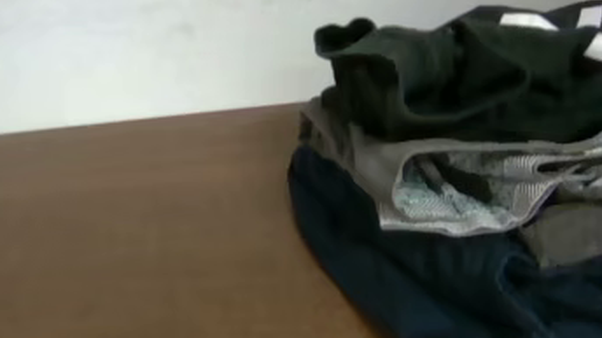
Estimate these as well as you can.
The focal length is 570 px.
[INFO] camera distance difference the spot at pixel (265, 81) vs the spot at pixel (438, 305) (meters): 0.29
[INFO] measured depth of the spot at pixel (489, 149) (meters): 0.32
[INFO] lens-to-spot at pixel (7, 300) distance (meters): 0.38
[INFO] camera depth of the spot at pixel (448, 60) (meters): 0.31
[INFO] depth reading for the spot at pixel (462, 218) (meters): 0.34
